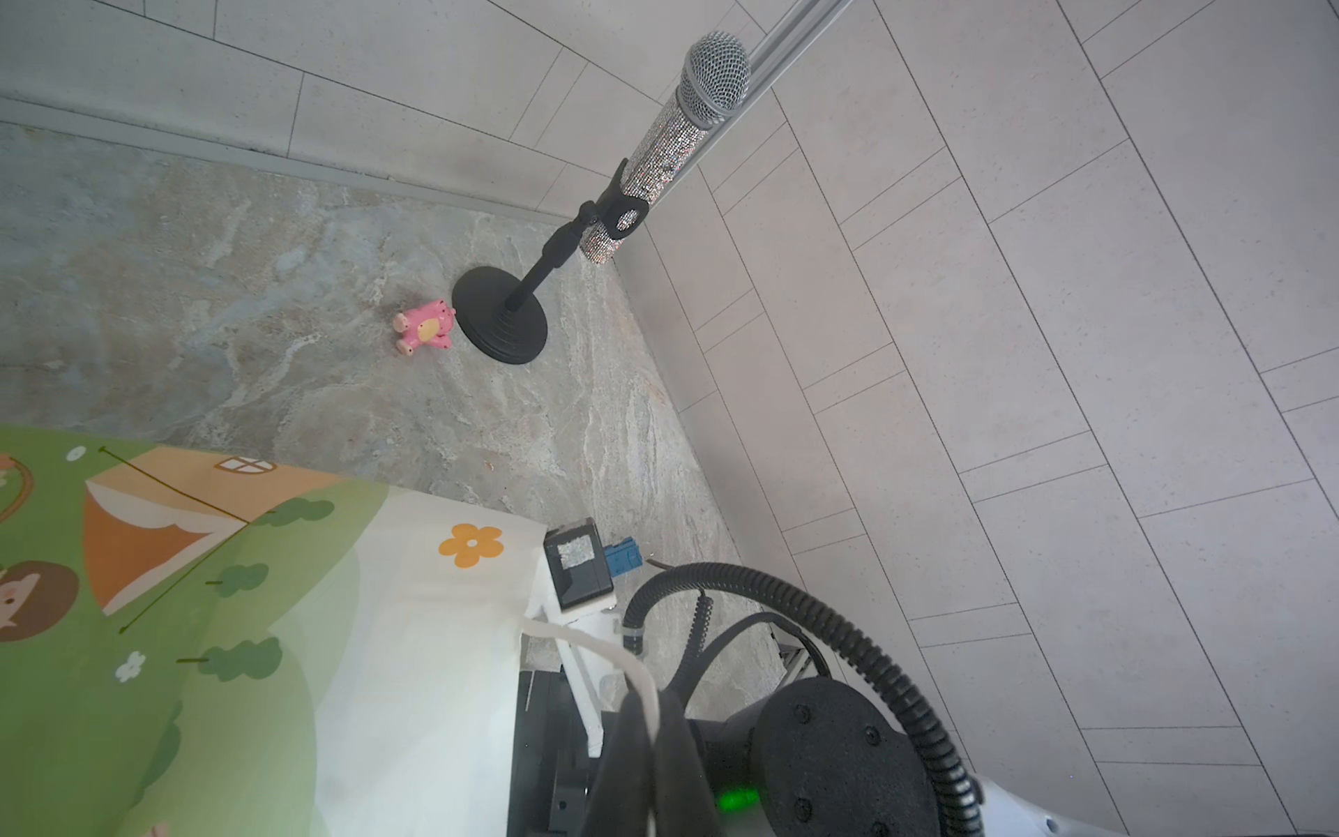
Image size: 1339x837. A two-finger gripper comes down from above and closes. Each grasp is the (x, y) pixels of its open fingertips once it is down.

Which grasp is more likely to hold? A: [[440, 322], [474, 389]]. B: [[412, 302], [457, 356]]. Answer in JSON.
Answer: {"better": "B", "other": "slips"}

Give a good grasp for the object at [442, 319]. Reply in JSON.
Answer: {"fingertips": [[407, 301], [432, 362]]}

